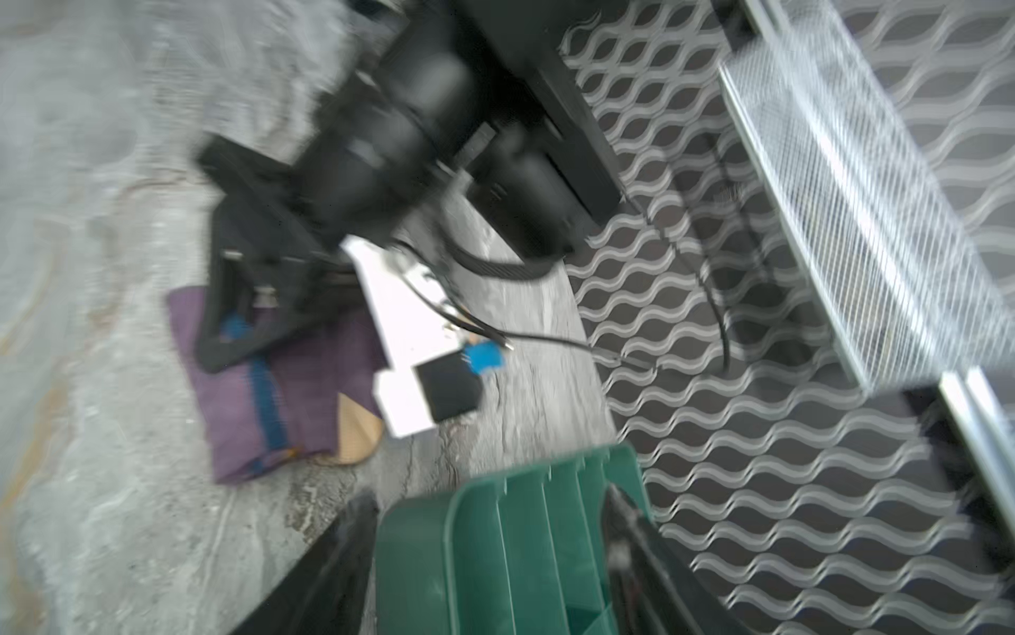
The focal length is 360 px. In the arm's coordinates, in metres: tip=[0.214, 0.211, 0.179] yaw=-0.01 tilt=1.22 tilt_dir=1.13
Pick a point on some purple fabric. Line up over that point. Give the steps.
Purple fabric: pixel (312, 387)
Where the gripper would land: (246, 530)
Error right in the picture ≈ 0.011 m
Error up in the picture ≈ 0.075 m
Picture right, in the arm's axes = (cos(yaw), sin(yaw)) = (cos(-0.01), sin(-0.01)) = (1.000, -0.010)
Picture up, in the arm's axes = (-sin(yaw), cos(yaw)) = (0.010, 1.000)
Move = error right * picture right + error up * picture up = 0.011 * (1.000, -0.010) + 0.075 * (0.010, 1.000) = (0.012, 0.075) m
Goal = tip + move = (0.214, 0.211) + (0.012, 0.075) = (0.226, 0.286) m
Distance to move = sqrt(0.012^2 + 0.075^2) = 0.076 m
Lined up to begin with (within 0.02 m)? 0.076 >= 0.02, so no
